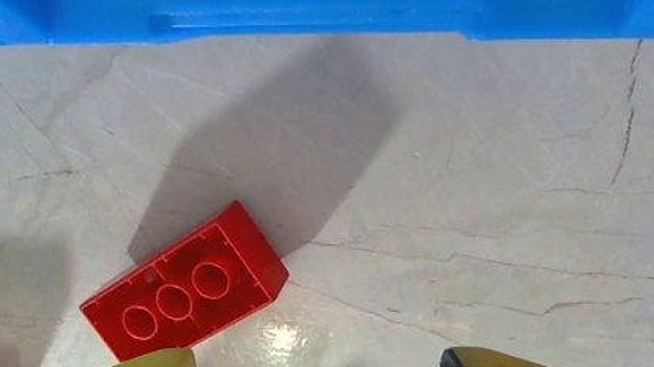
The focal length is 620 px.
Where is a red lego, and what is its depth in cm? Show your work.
Location: (185, 281)
Edge pixels: (110, 347), (268, 241)
Size in pixels = √((268 − 110)² + (347 − 241)²) = 190 px
Actual size ≈ 6.7 cm
Depth = focal length × actual size ÷ size in pixels = 620 × 6.7 ÷ 190 = 21.9 cm
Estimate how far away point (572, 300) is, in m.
0.195
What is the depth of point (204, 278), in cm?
20.0
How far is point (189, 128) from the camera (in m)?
0.209
